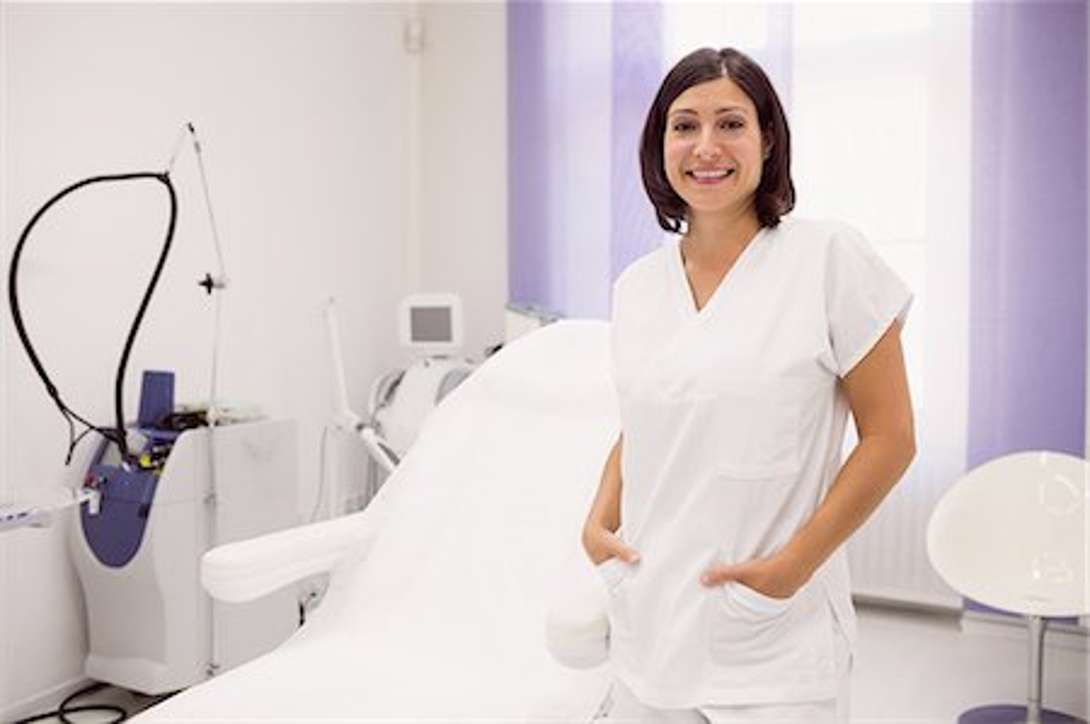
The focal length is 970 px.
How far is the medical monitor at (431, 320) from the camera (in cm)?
335.4
